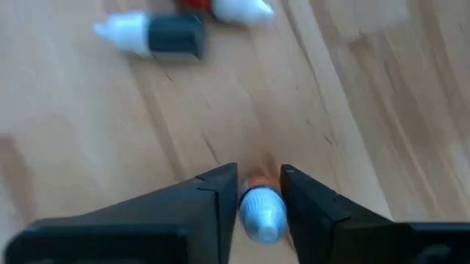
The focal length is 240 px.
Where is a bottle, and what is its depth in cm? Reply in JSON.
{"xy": [164, 36], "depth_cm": 9.6}
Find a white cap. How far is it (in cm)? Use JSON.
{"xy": [263, 218], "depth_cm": 7.8}
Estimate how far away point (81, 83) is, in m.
0.12
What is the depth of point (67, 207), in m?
0.12
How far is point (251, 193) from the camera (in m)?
0.09
